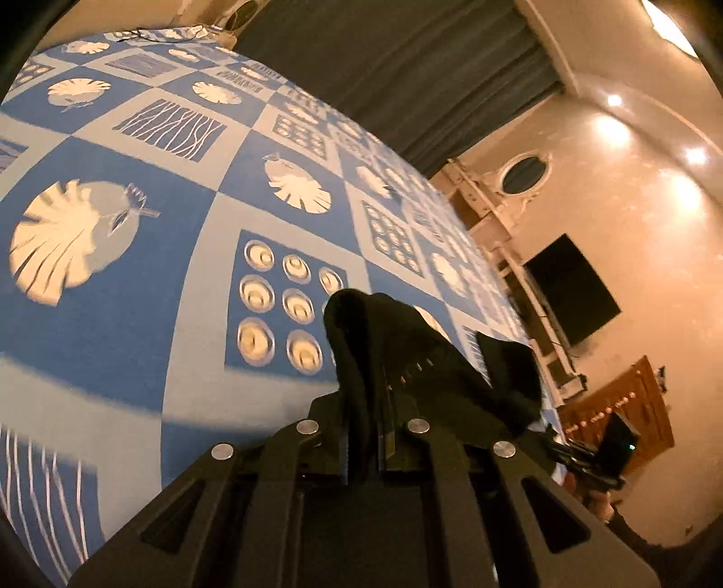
Q: Need the farther of the point at (424, 204) and the point at (584, 226) from the camera. Answer in JSON.
A: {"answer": "point at (584, 226)"}
Q: Need the farther of the point at (475, 239) and the point at (228, 260) from the camera. Answer in JSON.
A: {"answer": "point at (475, 239)"}
Q: Need the farther of the point at (279, 130) and the point at (258, 77) from the camera. Answer in JSON.
A: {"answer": "point at (258, 77)"}
Q: What distance is the point at (580, 243) from the camera at? (in cm) No need to be exact. Answer in JSON.
A: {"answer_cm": 183}
